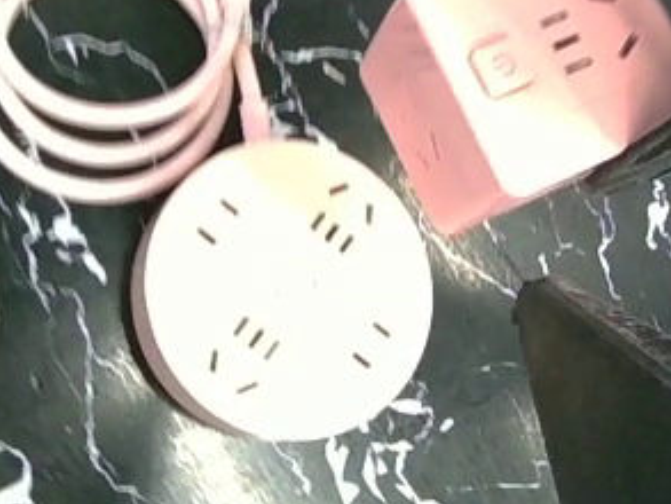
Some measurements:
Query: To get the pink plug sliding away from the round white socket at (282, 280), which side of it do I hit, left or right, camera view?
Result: left
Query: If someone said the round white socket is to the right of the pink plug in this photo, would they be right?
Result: no
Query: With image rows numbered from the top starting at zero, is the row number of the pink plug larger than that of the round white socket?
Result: no
